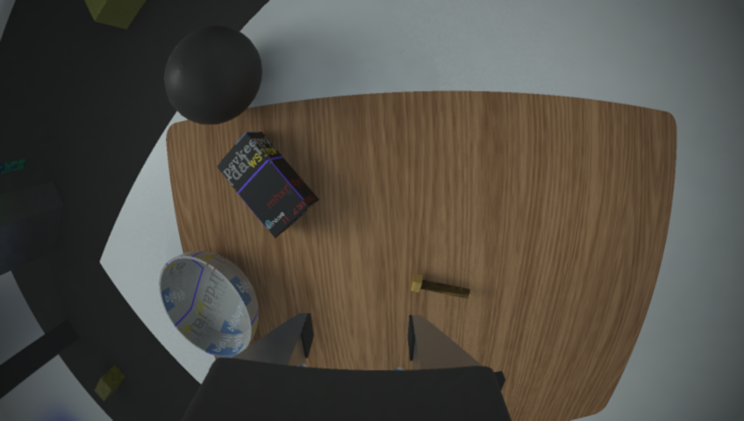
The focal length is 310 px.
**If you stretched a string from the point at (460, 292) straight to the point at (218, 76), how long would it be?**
~21 cm

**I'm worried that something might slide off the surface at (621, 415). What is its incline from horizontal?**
~0 deg

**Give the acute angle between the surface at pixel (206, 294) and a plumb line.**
~90 deg

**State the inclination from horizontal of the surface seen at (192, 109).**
~48 deg

